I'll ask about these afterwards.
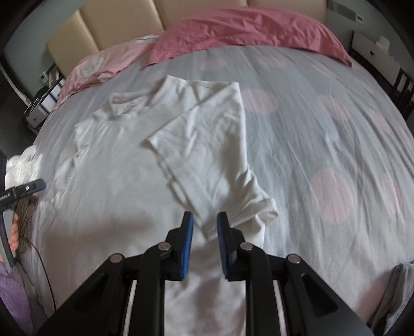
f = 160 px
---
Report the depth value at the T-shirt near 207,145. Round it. 22 centimeters
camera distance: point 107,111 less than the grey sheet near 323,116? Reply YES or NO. NO
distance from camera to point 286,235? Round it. 15 centimeters
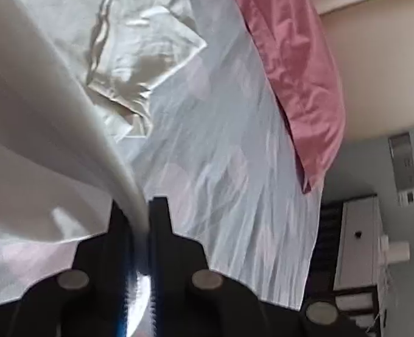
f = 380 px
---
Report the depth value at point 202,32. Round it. 58 centimeters
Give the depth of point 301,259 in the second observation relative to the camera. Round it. 80 centimeters
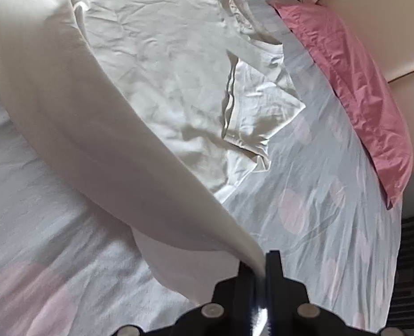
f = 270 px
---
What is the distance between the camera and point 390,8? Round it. 79 centimeters
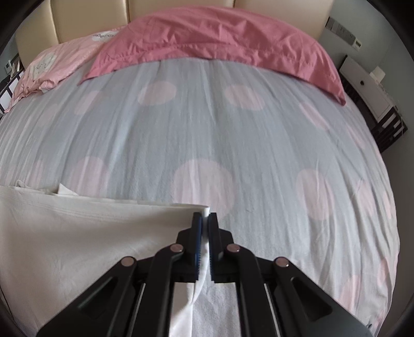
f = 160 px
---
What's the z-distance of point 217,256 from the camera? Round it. 7 centimeters
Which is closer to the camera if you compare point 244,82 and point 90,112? point 90,112
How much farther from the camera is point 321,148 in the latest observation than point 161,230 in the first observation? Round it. 3 centimeters
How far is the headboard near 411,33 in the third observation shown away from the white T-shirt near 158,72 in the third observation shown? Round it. 106 centimeters
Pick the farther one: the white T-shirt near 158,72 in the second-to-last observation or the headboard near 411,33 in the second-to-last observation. the headboard
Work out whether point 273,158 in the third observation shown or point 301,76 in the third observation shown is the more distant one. point 301,76 in the third observation shown
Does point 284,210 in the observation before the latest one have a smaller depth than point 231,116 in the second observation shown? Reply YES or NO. YES
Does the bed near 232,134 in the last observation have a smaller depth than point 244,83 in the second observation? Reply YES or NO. YES
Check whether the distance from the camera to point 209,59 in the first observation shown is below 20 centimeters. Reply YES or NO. NO
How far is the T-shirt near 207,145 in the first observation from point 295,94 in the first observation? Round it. 20 centimeters
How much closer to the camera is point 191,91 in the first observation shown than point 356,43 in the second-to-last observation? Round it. 45 centimeters
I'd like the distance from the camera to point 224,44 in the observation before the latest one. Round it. 46 centimeters
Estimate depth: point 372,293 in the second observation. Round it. 111 centimeters
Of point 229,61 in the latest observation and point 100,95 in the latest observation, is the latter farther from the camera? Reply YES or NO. NO
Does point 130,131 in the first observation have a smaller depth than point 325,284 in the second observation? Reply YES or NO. YES
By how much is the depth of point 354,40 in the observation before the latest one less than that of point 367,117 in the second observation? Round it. 48 centimeters
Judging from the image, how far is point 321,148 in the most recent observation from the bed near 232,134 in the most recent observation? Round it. 16 centimeters
